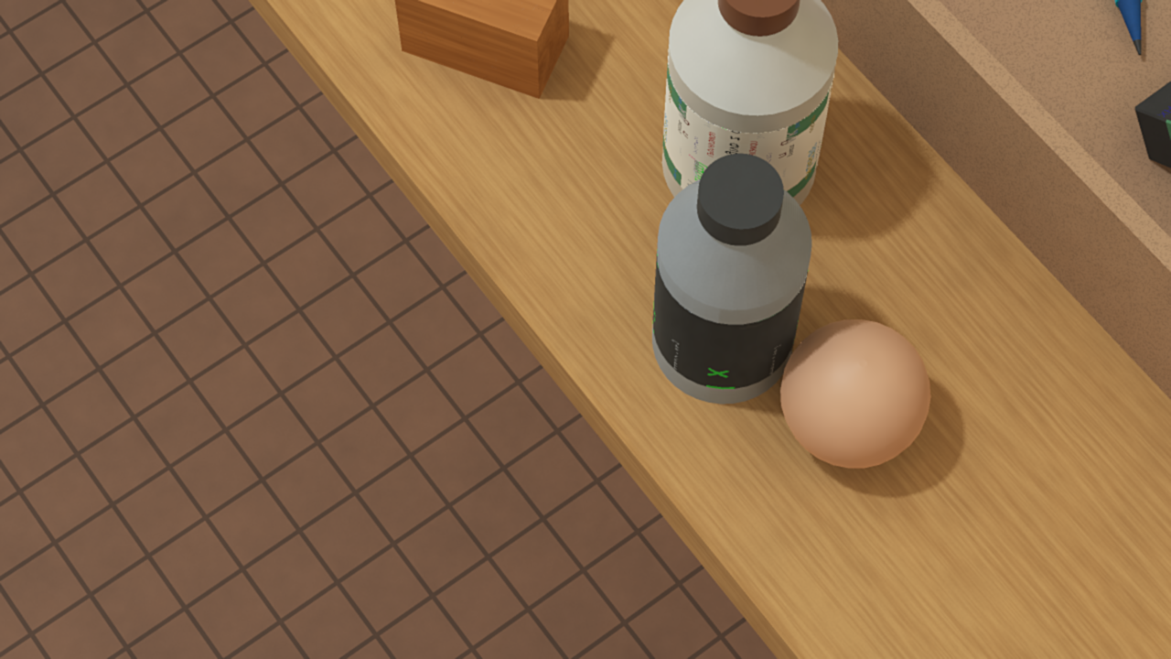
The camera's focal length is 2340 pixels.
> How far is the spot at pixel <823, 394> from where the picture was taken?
I'd estimate 86.8 cm.
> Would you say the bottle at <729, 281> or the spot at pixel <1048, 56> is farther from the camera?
The spot at pixel <1048, 56> is deeper.
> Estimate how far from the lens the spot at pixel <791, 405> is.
That's 88.0 cm.
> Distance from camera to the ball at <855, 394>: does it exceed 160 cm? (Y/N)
N.
